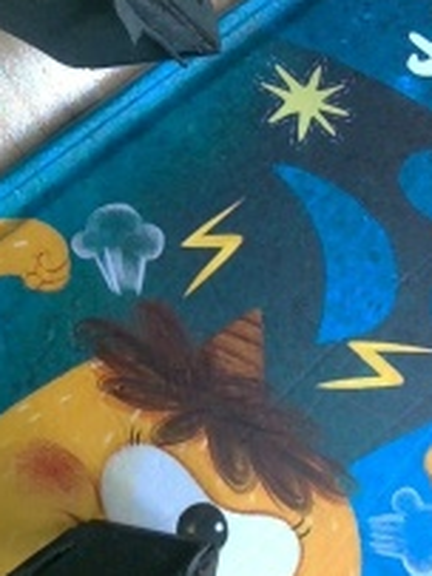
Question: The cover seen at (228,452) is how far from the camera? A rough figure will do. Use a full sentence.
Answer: The depth at the cover seen at (228,452) is 11 centimetres.

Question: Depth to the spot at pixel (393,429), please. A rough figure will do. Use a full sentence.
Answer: The camera's distance to the spot at pixel (393,429) comes out to 11 centimetres.

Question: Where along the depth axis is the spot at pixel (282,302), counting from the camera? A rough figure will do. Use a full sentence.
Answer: In camera coordinates, the spot at pixel (282,302) has a depth of 11 centimetres.

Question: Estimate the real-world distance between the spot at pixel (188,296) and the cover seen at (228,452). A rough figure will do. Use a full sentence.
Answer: The straight-line distance between the spot at pixel (188,296) and the cover seen at (228,452) is 3 centimetres.

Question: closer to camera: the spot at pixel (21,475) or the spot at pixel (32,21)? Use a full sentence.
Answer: Depth-wise, of the spot at pixel (21,475) and the spot at pixel (32,21), the nearer is the spot at pixel (32,21).

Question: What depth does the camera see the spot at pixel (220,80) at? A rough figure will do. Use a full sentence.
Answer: The spot at pixel (220,80) is at a depth of 12 centimetres.

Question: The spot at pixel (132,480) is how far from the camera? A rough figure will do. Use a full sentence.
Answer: The depth at the spot at pixel (132,480) is 11 centimetres.

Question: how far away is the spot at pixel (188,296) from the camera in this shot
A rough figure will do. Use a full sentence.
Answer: The camera is separated from the spot at pixel (188,296) by 11 centimetres.

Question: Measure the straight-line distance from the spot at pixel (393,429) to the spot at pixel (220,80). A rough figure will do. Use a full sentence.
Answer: The 3D distance between the spot at pixel (393,429) and the spot at pixel (220,80) comes to 7 centimetres.

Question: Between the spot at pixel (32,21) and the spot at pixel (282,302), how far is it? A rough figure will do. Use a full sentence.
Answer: Going straight from the spot at pixel (282,302) to the spot at pixel (32,21) covers 6 centimetres.

